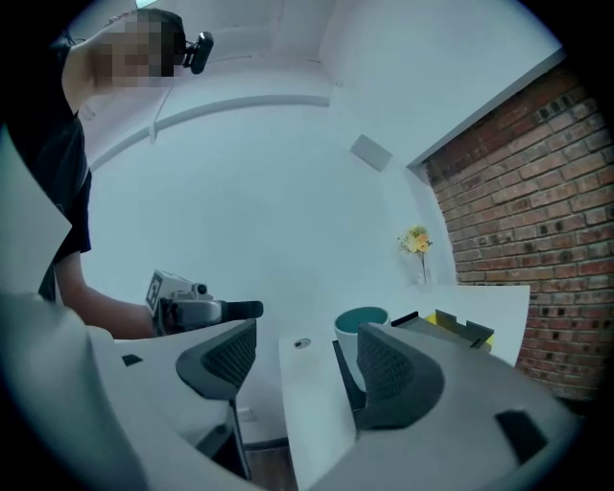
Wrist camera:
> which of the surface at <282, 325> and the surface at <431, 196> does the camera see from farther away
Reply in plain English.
Checking the surface at <282, 325> against the surface at <431, 196>, the farther from the camera turns out to be the surface at <431, 196>.
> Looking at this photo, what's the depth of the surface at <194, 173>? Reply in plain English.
The surface at <194, 173> appears at a camera distance of 21 in.
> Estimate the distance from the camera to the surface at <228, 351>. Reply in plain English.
Relative to the camera, the surface at <228, 351> sits at a depth of 3 in.
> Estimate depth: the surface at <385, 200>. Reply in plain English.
The camera is separated from the surface at <385, 200> by 29 in.
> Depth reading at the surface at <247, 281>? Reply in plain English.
The surface at <247, 281> has a depth from the camera of 21 in.
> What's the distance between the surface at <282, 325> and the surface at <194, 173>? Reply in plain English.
The distance separating the surface at <282, 325> and the surface at <194, 173> is roughly 31 in.
